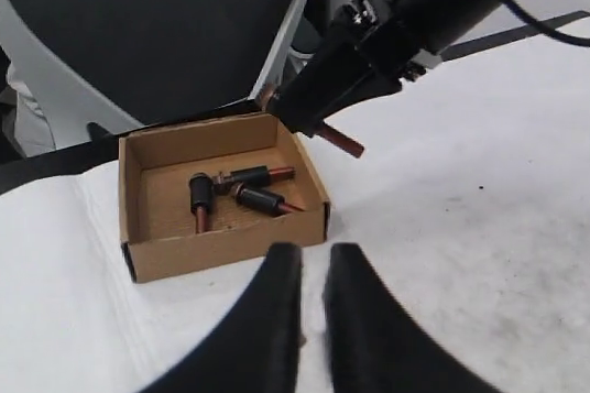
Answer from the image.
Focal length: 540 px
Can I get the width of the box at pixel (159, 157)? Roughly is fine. Side to side, the width of the box at pixel (159, 157) is about 0.15 meters.
